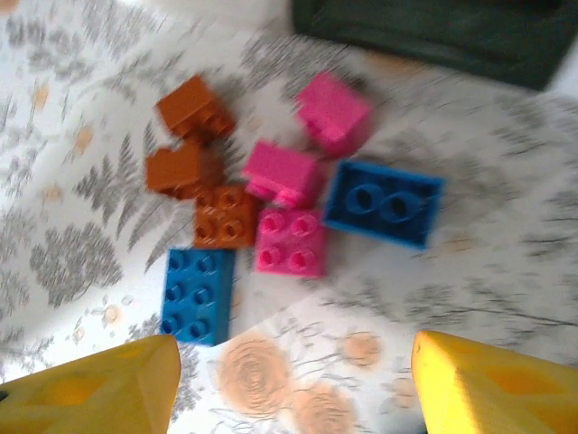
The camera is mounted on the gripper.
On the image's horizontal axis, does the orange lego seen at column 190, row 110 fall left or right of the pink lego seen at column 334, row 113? left
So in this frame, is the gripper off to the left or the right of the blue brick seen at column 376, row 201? left
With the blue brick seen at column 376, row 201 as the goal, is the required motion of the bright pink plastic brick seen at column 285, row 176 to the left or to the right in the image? right
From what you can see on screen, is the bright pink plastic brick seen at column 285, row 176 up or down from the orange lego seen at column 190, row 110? down
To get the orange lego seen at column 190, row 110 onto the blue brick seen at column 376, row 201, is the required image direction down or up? down
